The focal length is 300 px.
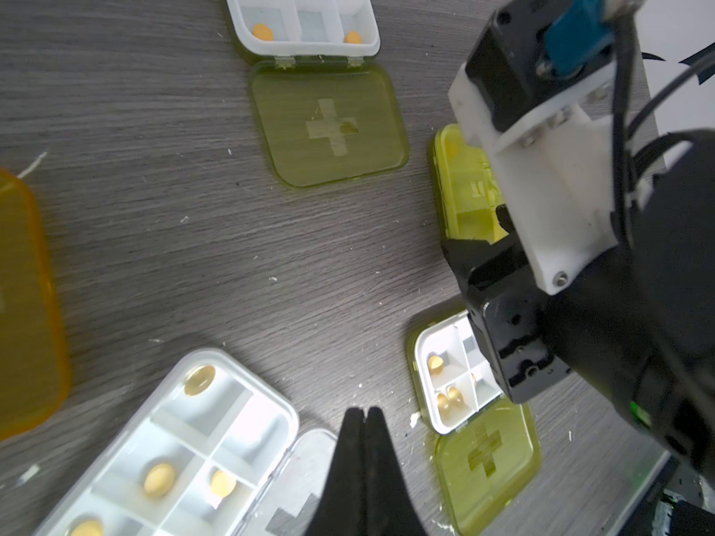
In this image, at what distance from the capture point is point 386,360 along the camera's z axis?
203mm

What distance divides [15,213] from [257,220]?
9.5 centimetres

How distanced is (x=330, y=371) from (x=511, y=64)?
16.3 cm

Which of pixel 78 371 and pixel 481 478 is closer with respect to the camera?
pixel 78 371

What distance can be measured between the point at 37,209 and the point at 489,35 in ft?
0.620

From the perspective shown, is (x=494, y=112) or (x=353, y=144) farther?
(x=353, y=144)

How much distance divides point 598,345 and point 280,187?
0.537 feet

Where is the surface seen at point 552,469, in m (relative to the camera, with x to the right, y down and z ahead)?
(0.174, 0.169, 0.273)

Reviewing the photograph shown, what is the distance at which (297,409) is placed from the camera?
6.86 inches

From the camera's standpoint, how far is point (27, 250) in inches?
4.73

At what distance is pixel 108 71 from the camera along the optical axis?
141 mm

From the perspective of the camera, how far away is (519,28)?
0.097 m

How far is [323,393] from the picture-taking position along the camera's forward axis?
18.1cm

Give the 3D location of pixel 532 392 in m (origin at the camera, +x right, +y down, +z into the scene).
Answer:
(0.081, 0.054, 0.140)

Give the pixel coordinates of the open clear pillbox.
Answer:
(181,455)

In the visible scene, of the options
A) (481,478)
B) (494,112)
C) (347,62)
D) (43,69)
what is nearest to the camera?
(494,112)

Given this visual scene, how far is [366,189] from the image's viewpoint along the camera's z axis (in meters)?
0.204

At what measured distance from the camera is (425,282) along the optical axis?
0.223 m

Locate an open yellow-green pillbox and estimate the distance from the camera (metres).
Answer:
(451, 381), 0.204 metres
